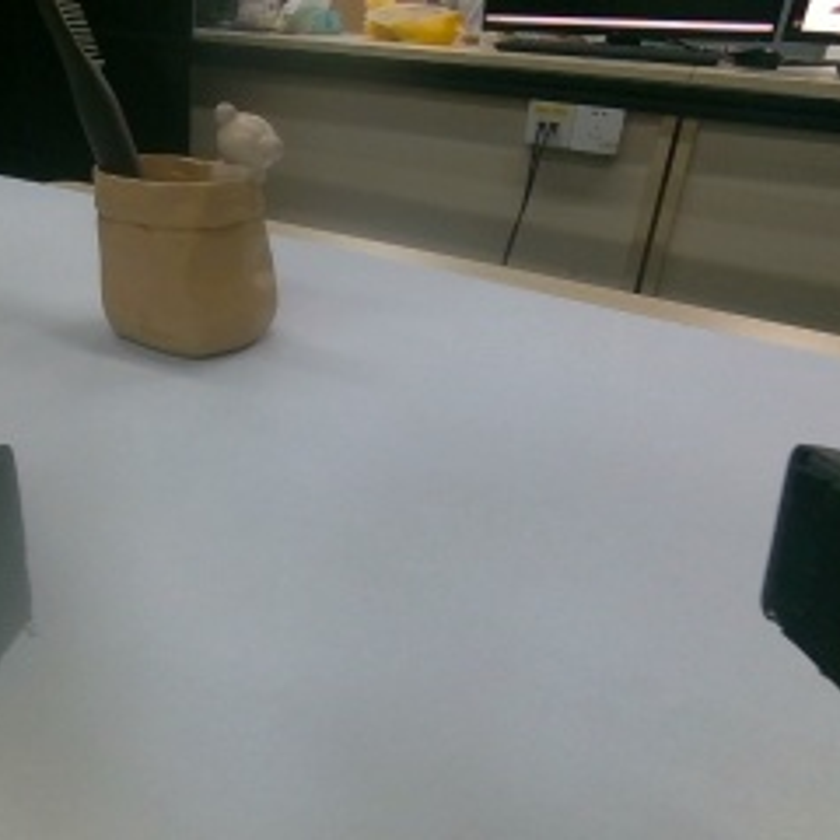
gripper aperture needed for the tan cup in mm? Return JSON. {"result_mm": 75}
How far into the scene is the tan cup, counting from the camera in mm? Return JSON. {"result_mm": 324}
